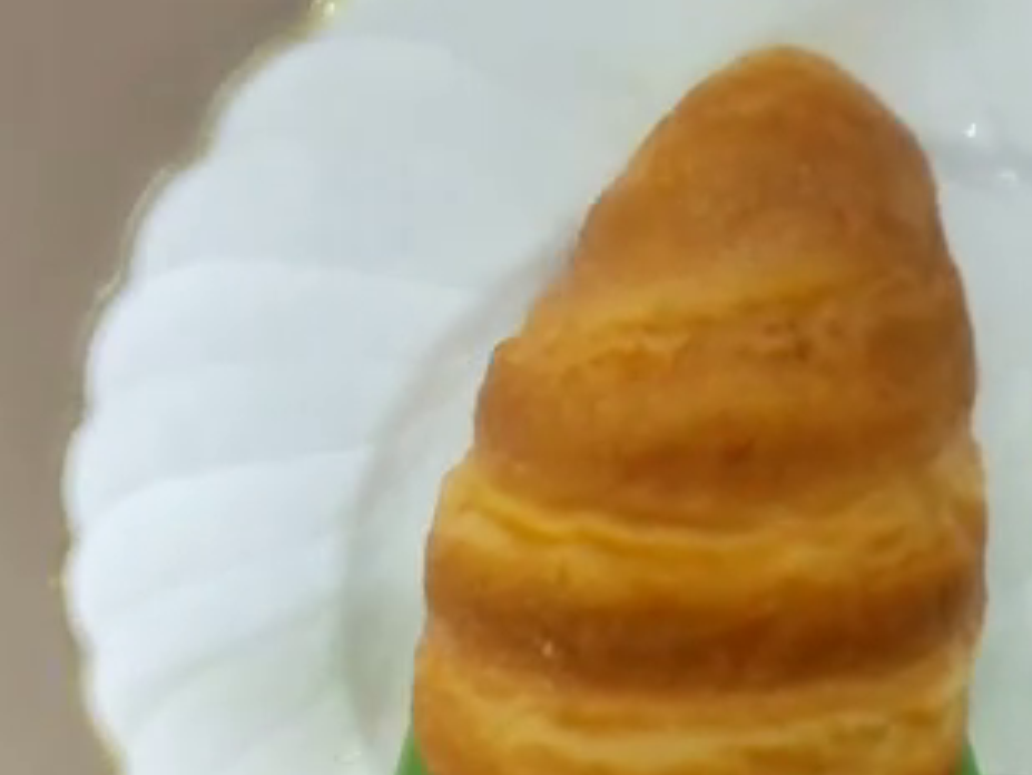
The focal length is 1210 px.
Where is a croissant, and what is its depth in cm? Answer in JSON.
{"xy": [706, 546], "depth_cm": 11.6}
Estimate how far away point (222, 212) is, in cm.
13.7
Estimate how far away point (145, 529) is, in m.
0.155
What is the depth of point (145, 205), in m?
0.151
